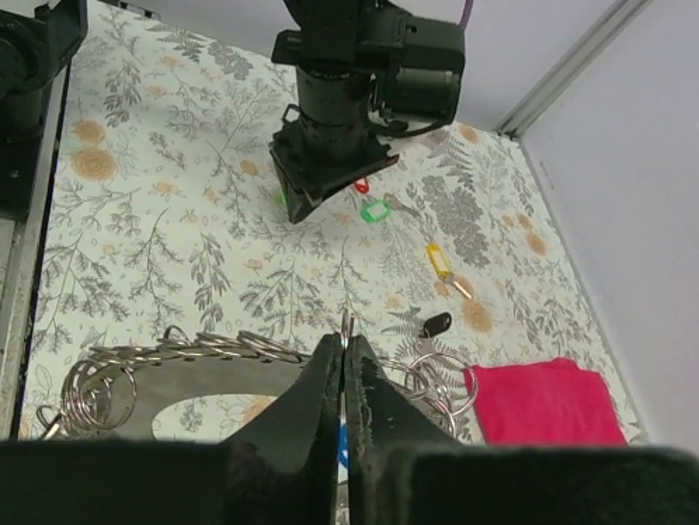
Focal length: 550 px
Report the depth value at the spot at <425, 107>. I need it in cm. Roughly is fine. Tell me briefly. The spot at <425, 107> is at a depth of 40 cm.
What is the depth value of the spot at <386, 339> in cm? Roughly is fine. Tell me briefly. The spot at <386, 339> sits 58 cm from the camera.
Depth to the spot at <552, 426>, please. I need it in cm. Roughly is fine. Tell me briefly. From where the picture was taken, the spot at <552, 426> is about 59 cm away.
